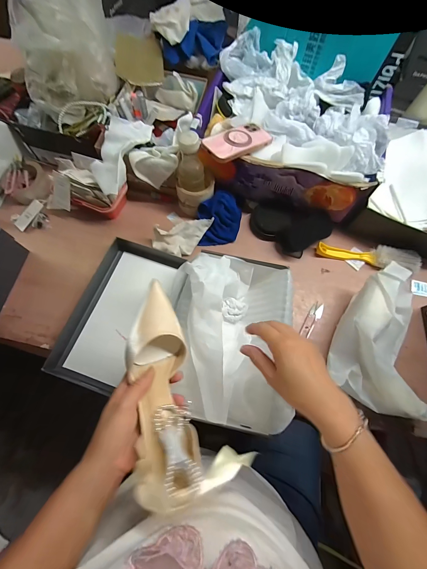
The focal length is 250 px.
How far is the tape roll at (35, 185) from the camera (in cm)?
64.0
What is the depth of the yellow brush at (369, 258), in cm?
58.5
